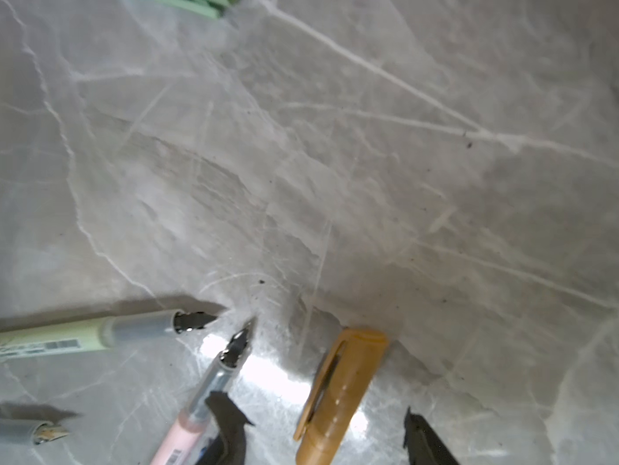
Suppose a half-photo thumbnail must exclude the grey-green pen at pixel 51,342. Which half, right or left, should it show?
right
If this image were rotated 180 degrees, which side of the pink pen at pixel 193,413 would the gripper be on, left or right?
left
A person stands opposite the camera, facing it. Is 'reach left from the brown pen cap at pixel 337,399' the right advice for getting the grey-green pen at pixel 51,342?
no
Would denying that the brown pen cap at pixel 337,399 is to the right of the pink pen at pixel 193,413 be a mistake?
yes
